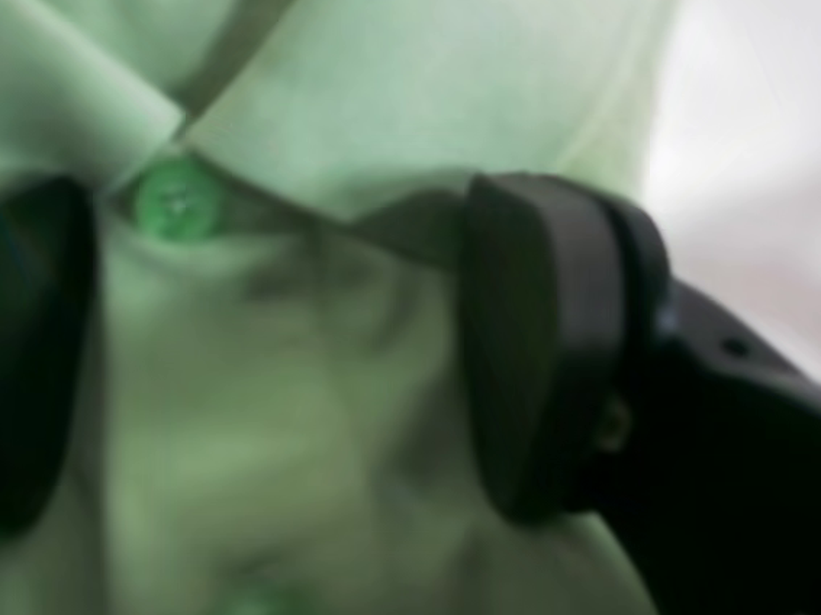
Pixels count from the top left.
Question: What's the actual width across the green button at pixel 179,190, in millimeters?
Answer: 12 millimeters.

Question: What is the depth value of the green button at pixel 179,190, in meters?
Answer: 0.105 meters.

